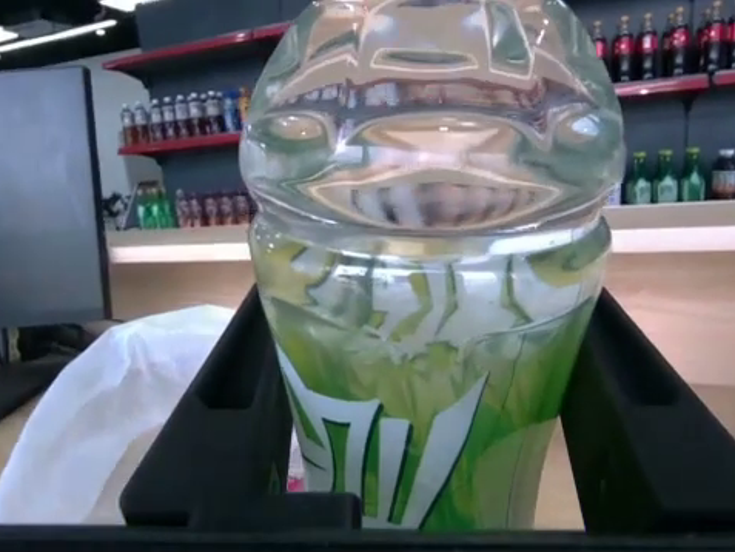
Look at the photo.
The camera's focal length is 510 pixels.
Q1. Please report the distance between the lens and the spot at (x=706, y=358). Answer in inches. A rough figure will do.
A1. 19 inches.

Q2. camera to the spot at (x=8, y=134) distance pls
Answer in inches. A rough figure will do.
A2. Somewhere near 23 inches.

Q3. How far away from the viewer does the spot at (x=683, y=336) sit (inches)? A rough figure will do.
A3. Looks like 19 inches.

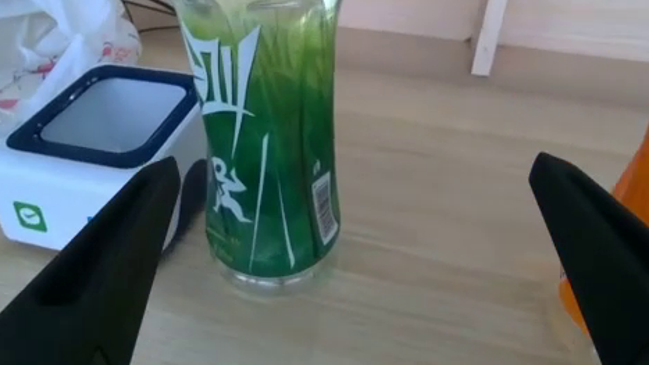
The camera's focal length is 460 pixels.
Q4. Please report the distance between the lens and the spot at (x=382, y=233). Answer in inches. A rough figure will do.
A4. 11 inches.

Q5. camera to the scanner at (x=91, y=147) distance pls
Answer in inches. A rough figure will do.
A5. Somewhere near 9 inches.

Q6. How far away from the viewer does the green bottle at (x=264, y=147) sit (inches)? A rough figure will do.
A6. Looks like 7 inches.

